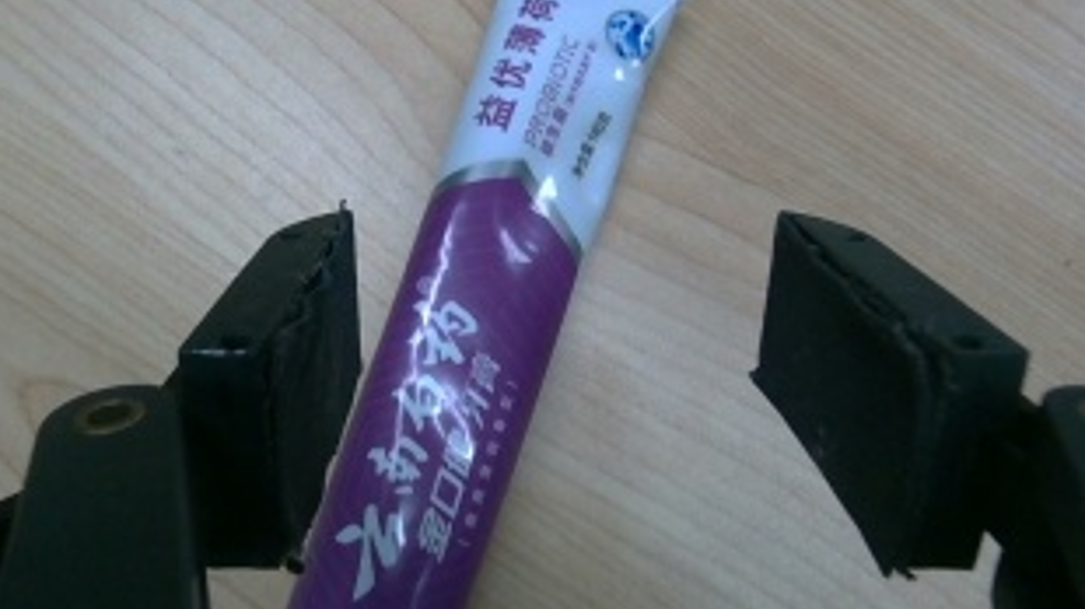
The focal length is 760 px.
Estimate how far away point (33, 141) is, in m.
0.17
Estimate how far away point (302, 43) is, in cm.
18.6
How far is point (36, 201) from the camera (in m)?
0.17
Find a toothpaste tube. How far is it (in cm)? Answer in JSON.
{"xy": [579, 22], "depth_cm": 17.3}
